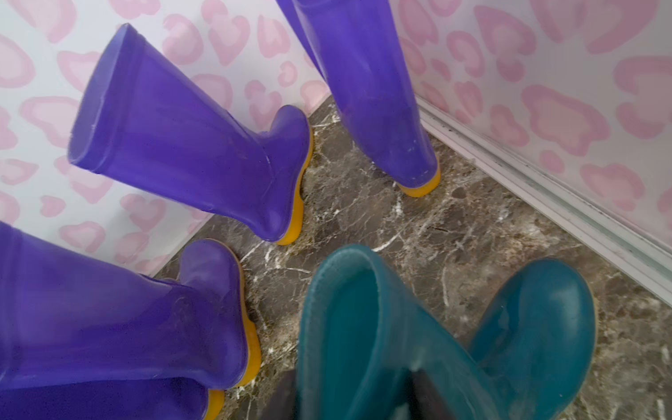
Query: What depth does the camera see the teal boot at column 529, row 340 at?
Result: 23.7 cm, roughly.
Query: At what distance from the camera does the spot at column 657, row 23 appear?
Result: I'd estimate 17.9 cm.
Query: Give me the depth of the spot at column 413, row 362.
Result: Close to 9.4 cm.
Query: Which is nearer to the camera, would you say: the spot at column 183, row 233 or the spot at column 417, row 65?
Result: The spot at column 417, row 65, it seems.
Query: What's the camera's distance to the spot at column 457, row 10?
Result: It's 31.6 cm away.
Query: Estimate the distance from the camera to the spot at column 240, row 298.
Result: Roughly 44.0 cm.
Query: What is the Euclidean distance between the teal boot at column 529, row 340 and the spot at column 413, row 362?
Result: It comes to 20.5 cm.
